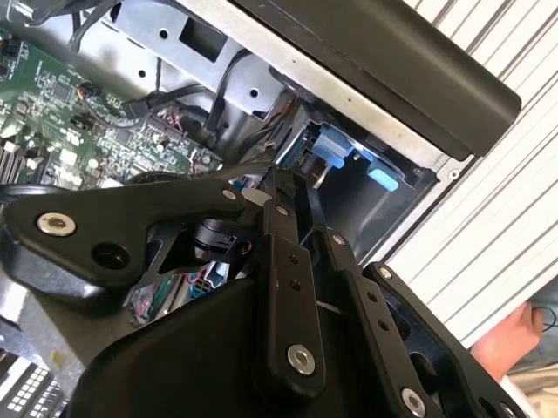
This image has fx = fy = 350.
From the lens, pixel 497,158 is about 33.0 cm away.
Pixel 248,387 appears at a camera distance of 6.2 cm.
Of pixel 515,342 and pixel 117,268, the one with the larger depth is pixel 515,342.
Measured from the camera, pixel 79,127 is 29.9 cm away.
The z-distance from the camera to pixel 75,70 is 28.3 cm.
In the real scene, pixel 497,158 and pixel 272,393 are separated by 35.4 cm, point to point.
The image puts pixel 272,393 at a depth of 6.0 cm.
